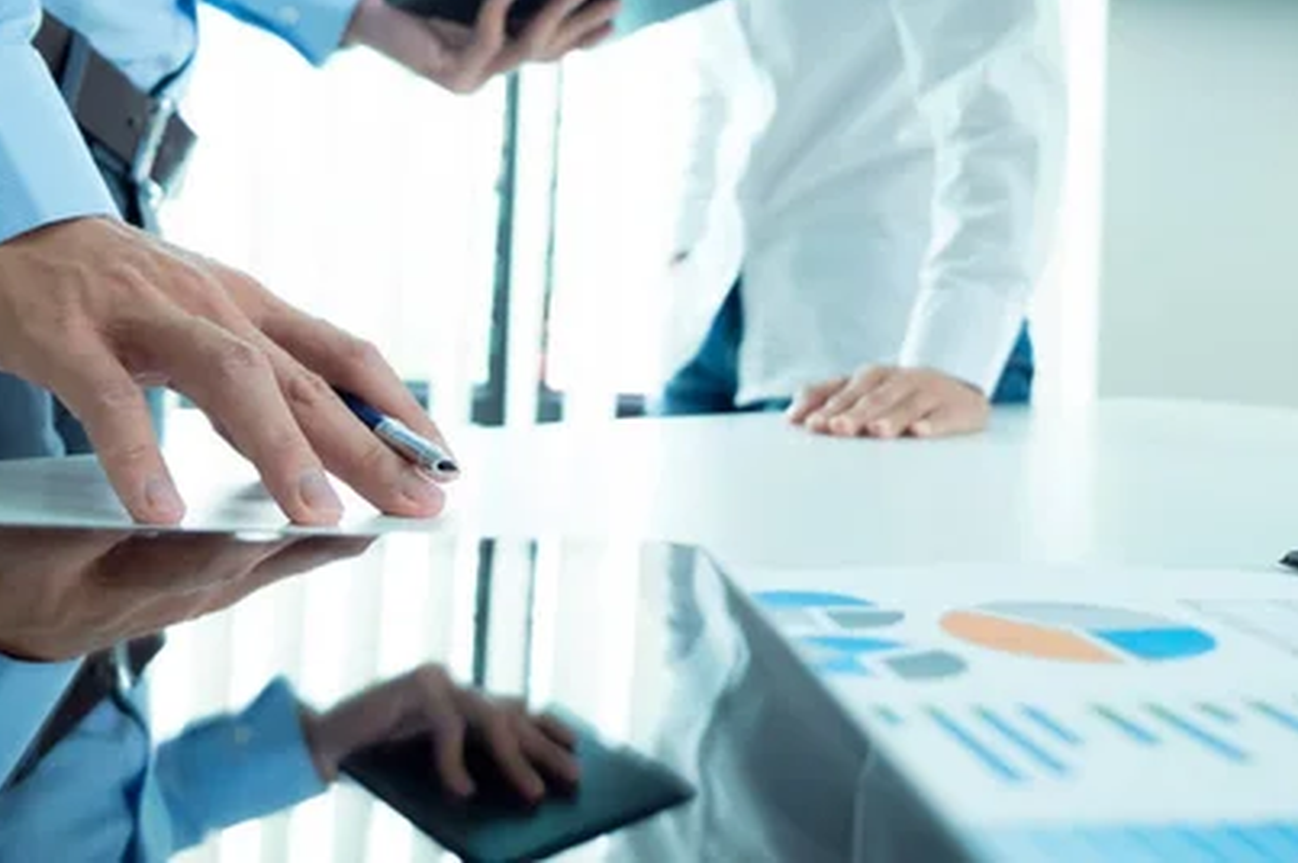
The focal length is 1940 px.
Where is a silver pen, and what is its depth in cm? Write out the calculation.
Pixel: (404, 439)
Edges: (339, 394), (458, 474)
Apparent size = √((458 - 339)² + (474 - 394)²) = 143 px
True size ≈ 6.4 cm
Distance from the camera = focal length × true size / apparent size = 1940 × 6.4 / 143 = 86.8 cm
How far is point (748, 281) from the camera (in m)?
1.623
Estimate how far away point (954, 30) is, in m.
1.465
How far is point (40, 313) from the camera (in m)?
0.829
